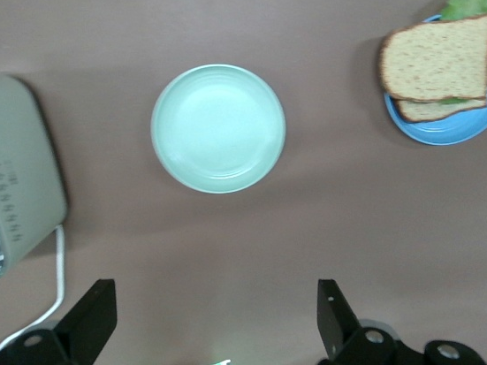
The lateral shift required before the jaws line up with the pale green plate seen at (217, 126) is 2.5 centimeters left.
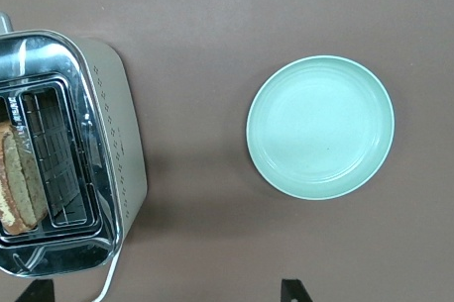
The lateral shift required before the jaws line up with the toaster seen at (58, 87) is 11.6 centimeters left.
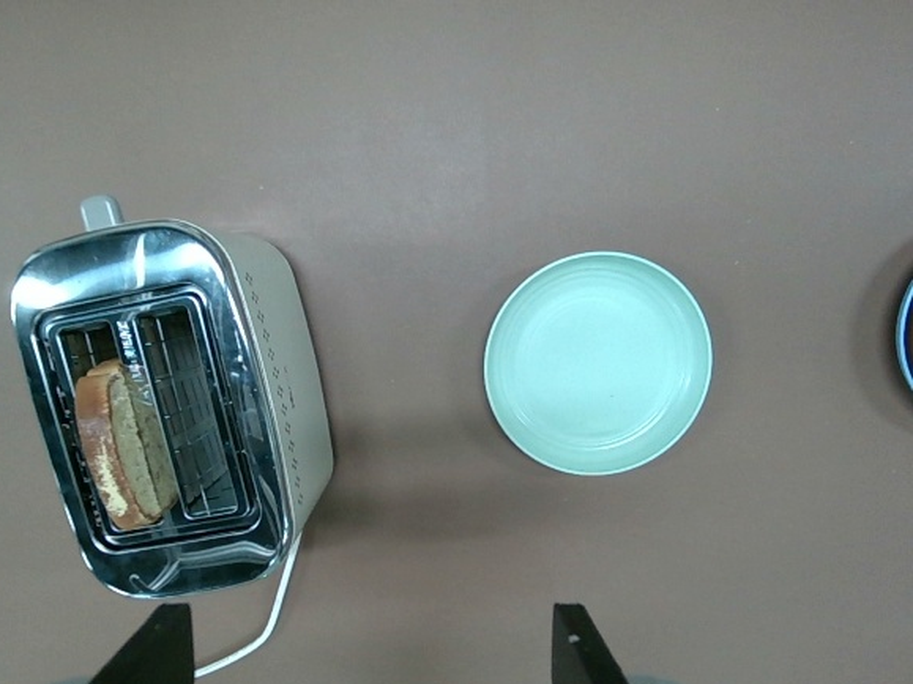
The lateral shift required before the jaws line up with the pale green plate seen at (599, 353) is 17.8 centimeters right.
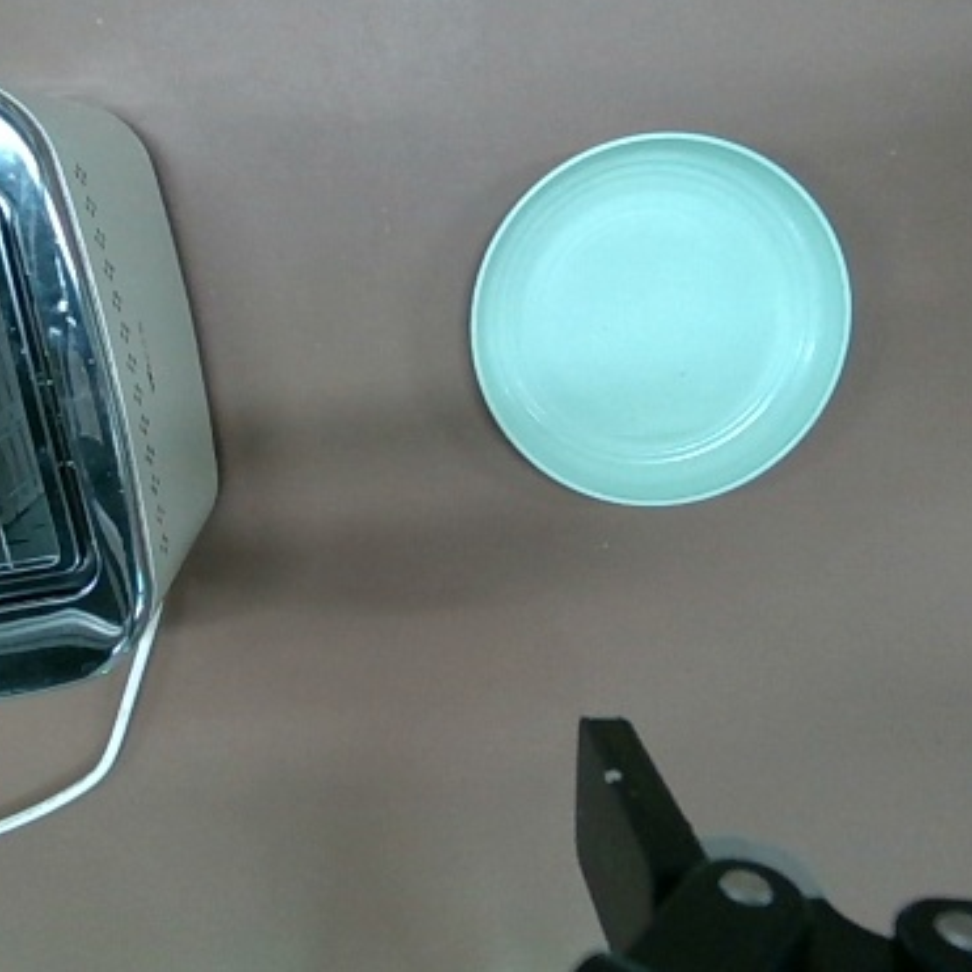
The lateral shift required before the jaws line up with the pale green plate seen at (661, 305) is 18.0 centimeters right.
